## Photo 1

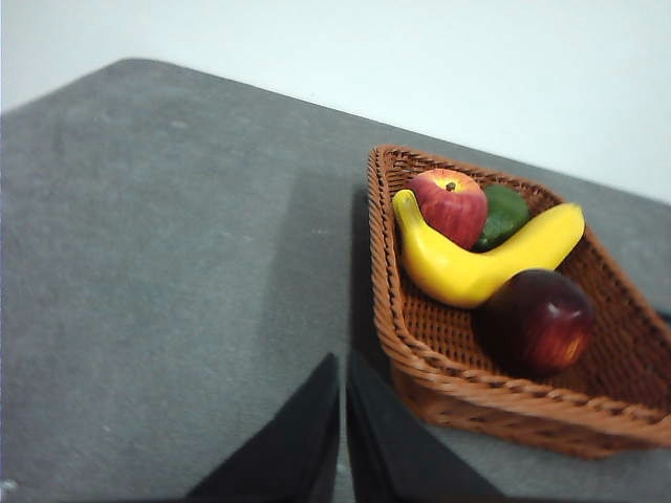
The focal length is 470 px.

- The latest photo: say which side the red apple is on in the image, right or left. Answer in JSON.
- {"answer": "right"}
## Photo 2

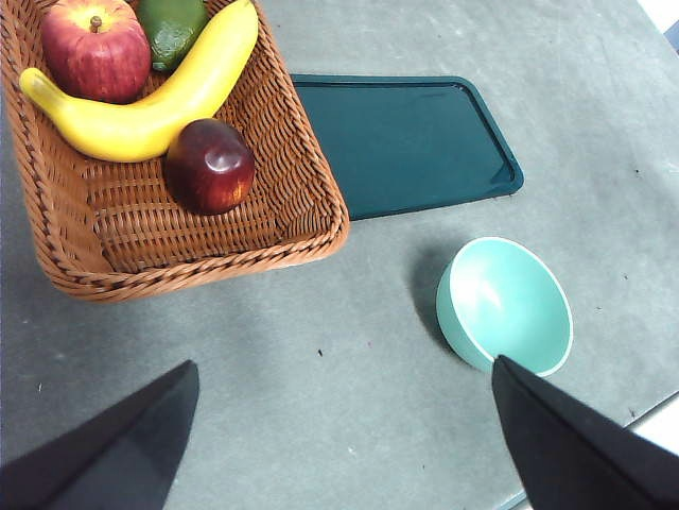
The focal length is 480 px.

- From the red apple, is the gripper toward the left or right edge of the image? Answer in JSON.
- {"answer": "right"}
